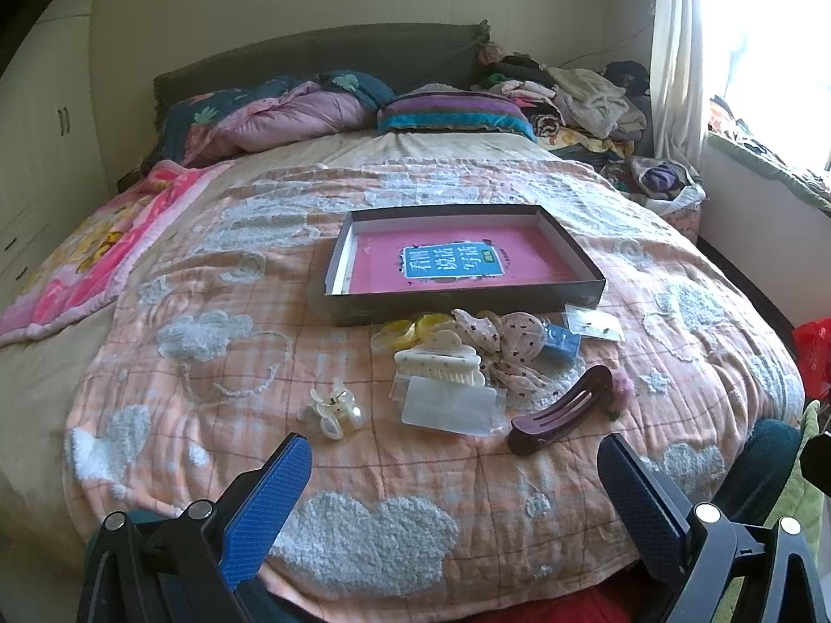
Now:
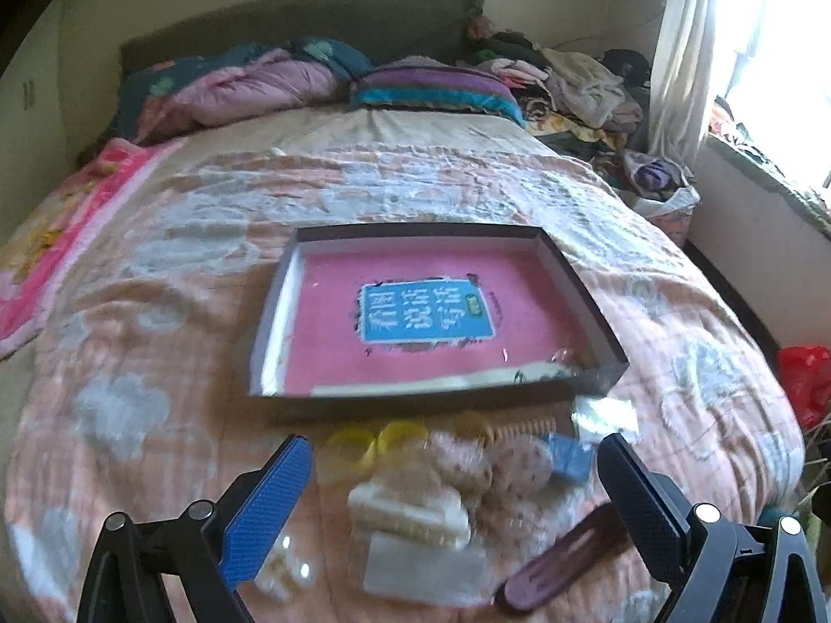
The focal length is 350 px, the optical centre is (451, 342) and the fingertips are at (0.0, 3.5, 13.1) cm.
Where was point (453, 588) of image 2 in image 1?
[472, 419]
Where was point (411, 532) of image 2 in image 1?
[440, 376]
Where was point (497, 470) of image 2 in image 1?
[503, 340]
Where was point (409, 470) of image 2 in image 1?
[439, 334]
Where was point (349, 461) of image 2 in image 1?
[396, 336]
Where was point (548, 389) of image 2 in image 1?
[541, 296]
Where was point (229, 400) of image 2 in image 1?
[303, 317]
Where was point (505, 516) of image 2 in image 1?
[512, 373]
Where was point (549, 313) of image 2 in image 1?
[547, 261]
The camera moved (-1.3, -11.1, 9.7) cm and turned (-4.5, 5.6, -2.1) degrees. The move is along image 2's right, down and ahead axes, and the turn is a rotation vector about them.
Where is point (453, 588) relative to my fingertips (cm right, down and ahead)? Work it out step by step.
Match in image 1: (472, 419)
Lens distortion: too large to triangulate
Depth: about 17.4 cm
Right of the camera: about 0.1 cm
Down from the camera: about 14.9 cm
From the fingertips = (right, down, depth) - fingertips = (0.1, 14.9, 17.4) - (0.0, 3.5, 13.1) = (0.1, 11.4, 4.3) cm
Would closing now pinch that exact spot? no
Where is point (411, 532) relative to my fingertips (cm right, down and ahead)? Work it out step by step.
Match in image 1: (440, 376)
Lens distortion: too large to triangulate
Depth: about 18.4 cm
Right of the camera: about -2.4 cm
Down from the camera: about 11.2 cm
From the fingertips = (right, down, depth) - fingertips = (-2.4, 11.2, 18.4) - (0.0, 3.5, 13.1) = (-2.4, 7.7, 5.3) cm
Would closing now pinch that exact spot? no
